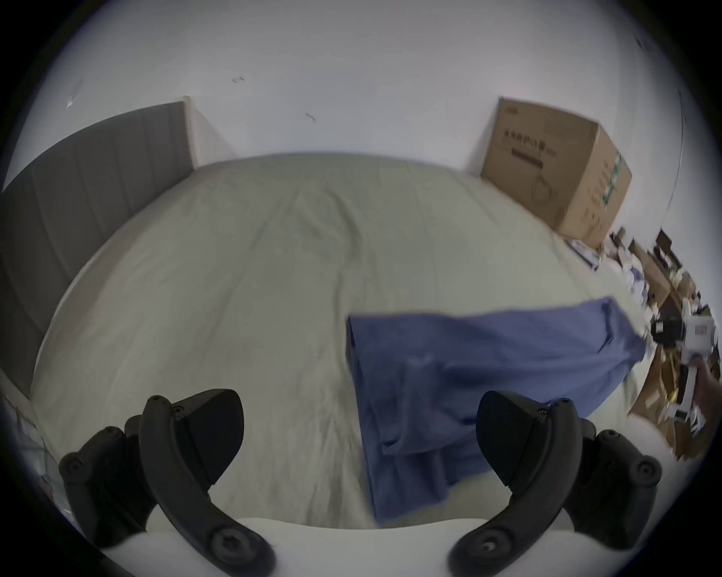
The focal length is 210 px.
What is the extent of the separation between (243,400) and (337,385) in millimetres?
86

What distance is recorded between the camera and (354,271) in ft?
0.92

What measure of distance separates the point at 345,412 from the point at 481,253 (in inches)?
13.90

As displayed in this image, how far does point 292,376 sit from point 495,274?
1.105 ft

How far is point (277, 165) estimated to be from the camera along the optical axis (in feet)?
2.06

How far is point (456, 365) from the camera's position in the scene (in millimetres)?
186

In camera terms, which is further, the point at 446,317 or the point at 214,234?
the point at 214,234

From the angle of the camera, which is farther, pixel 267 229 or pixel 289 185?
pixel 289 185

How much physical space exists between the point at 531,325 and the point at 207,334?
0.41 m

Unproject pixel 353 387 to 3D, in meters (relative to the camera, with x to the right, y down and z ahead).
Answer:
(-0.007, 0.087, 0.177)

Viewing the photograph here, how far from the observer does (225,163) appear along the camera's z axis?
2.339 feet

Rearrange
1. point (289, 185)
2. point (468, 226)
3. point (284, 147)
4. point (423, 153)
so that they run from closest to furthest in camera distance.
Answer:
1. point (468, 226)
2. point (289, 185)
3. point (284, 147)
4. point (423, 153)

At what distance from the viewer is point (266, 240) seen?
1.011ft

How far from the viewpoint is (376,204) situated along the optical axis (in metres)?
0.43

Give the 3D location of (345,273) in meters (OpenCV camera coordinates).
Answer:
(-0.021, -0.020, 0.273)

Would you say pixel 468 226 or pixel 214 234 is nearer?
pixel 214 234

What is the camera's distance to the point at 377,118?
2.491 feet

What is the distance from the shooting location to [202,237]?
1.001 feet

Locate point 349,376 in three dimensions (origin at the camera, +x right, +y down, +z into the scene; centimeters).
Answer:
(-1.0, 8.0, 18.4)

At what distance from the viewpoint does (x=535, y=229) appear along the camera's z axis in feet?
1.75

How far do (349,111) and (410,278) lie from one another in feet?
2.94

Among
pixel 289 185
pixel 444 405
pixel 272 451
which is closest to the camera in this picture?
pixel 272 451

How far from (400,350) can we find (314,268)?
0.15m
